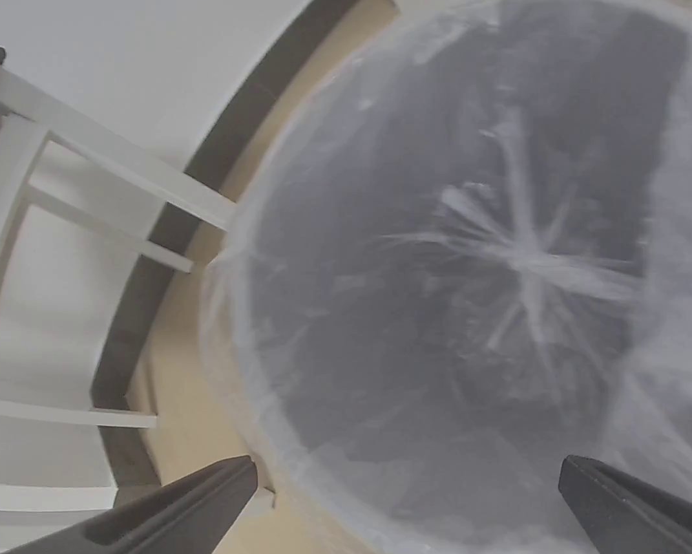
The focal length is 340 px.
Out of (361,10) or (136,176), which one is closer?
(136,176)

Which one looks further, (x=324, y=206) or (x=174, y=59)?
(x=174, y=59)

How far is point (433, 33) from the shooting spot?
14.6 cm

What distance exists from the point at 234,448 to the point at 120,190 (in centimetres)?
53.0

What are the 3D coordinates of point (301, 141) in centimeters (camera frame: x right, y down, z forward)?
(-2.4, -6.8, 16.4)

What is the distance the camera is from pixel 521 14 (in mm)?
127

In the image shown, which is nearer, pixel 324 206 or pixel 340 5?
pixel 324 206

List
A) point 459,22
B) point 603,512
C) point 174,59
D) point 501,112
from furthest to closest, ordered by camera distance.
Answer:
point 174,59 → point 501,112 → point 459,22 → point 603,512

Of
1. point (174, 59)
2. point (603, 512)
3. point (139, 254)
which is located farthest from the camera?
point (139, 254)

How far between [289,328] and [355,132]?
106mm

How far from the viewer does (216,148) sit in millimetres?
701

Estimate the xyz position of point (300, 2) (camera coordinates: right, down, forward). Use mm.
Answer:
(-127, -635, 663)

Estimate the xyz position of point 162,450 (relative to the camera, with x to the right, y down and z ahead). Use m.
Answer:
(-0.380, 0.335, 0.589)

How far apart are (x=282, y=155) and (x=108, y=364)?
0.791 meters

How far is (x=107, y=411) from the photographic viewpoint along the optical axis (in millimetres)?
548

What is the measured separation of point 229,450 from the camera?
47.7 cm

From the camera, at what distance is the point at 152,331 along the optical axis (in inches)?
28.91

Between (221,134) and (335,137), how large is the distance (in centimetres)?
63.9

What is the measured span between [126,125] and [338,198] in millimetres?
624

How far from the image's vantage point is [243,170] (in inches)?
27.97

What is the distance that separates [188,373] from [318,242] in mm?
543

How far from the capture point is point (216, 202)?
1.124ft

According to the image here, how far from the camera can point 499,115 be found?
0.558ft
